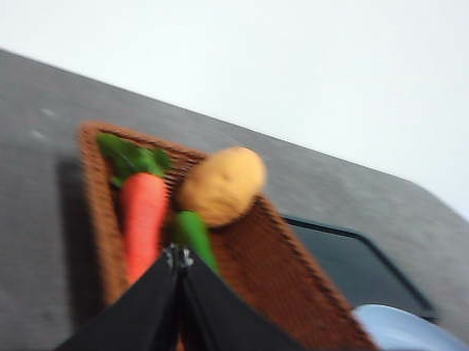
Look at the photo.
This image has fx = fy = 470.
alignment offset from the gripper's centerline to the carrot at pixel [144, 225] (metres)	0.027 left / 0.098 down
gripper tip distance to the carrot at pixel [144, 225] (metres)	0.232
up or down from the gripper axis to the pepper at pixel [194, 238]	down
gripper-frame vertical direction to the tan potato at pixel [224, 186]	down
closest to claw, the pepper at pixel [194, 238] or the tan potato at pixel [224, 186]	pepper
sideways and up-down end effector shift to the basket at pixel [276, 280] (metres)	0.081 right / 0.157 down
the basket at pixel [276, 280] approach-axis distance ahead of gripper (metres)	0.224
